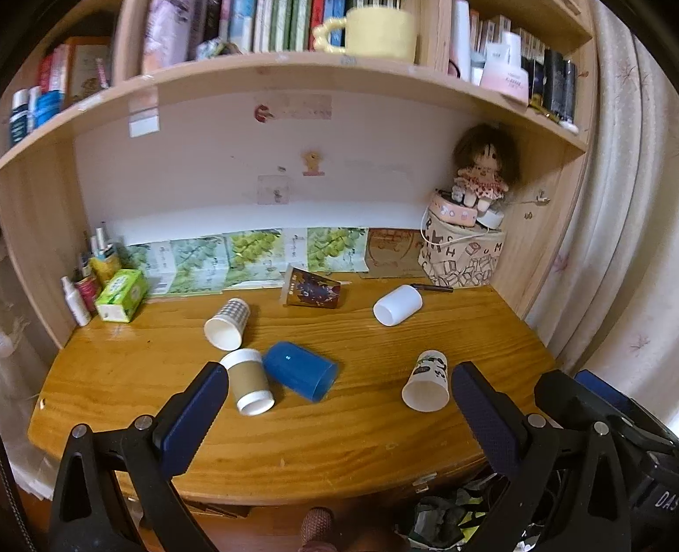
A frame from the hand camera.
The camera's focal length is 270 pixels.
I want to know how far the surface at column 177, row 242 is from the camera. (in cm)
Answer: 60.3 cm
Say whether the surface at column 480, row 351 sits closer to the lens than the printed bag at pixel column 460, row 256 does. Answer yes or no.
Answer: yes
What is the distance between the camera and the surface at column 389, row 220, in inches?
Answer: 27.0 in
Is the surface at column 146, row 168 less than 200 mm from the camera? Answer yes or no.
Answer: no
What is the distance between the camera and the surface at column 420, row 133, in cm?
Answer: 56.6 cm
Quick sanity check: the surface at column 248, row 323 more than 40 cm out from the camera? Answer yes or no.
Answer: yes
